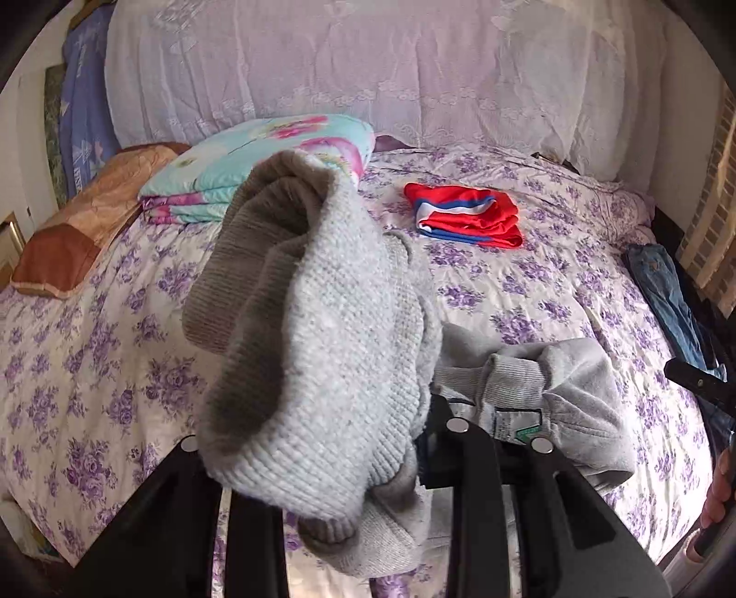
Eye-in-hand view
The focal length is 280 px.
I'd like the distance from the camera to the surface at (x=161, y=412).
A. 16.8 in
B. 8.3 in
B
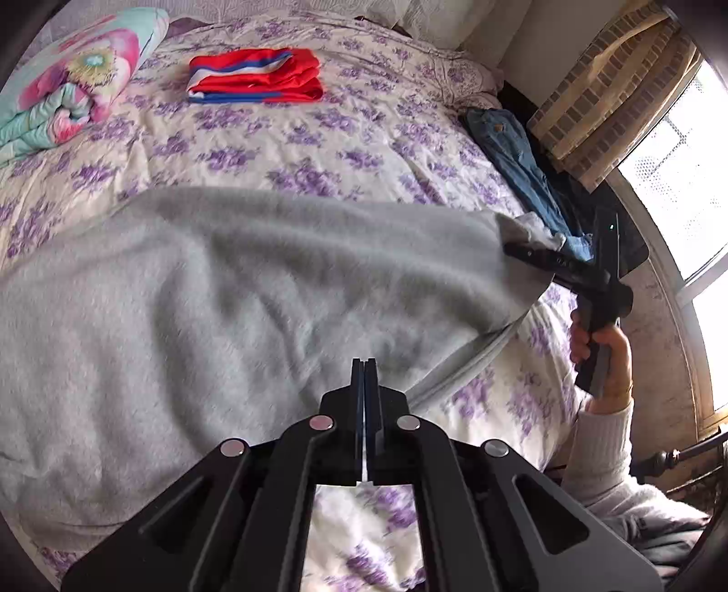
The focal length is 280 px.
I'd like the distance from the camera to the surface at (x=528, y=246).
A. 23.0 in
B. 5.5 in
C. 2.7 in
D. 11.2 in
D
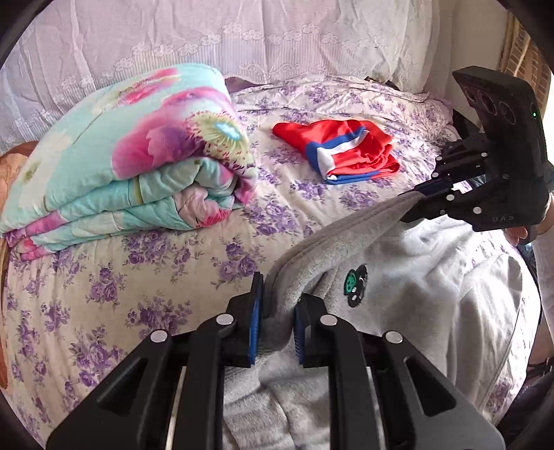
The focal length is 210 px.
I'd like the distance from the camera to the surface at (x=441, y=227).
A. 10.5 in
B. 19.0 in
A
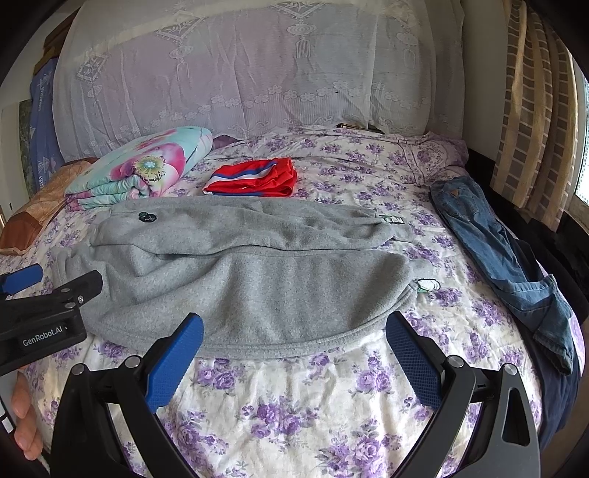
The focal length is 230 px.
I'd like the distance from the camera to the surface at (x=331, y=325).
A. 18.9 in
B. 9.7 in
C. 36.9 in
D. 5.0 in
B
